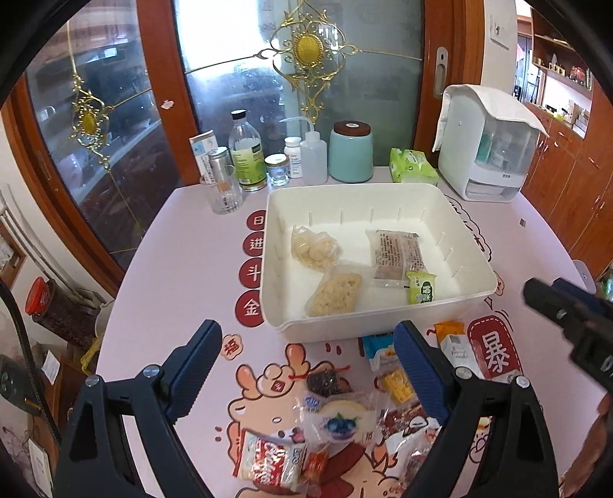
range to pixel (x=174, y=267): 0.41 m
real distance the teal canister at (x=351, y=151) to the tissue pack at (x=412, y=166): 0.15 m
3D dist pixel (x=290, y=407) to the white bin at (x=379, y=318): 0.16 m
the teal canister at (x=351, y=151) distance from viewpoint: 0.48 m
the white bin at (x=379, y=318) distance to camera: 0.25 m
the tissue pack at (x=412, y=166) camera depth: 0.47 m
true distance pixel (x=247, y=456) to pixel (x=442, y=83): 0.86 m
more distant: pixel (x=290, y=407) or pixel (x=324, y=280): pixel (x=324, y=280)
